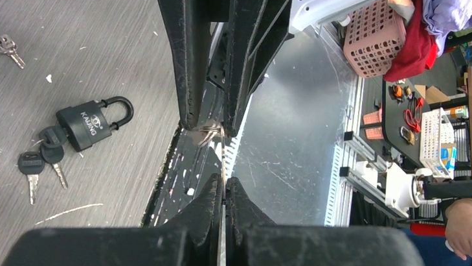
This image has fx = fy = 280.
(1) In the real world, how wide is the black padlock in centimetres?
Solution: Roughly 5.0 cm.
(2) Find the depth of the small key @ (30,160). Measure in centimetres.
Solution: The small key @ (30,160) sits about 33.2 cm away.
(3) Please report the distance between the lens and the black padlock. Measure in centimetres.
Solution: I'd estimate 35.5 cm.
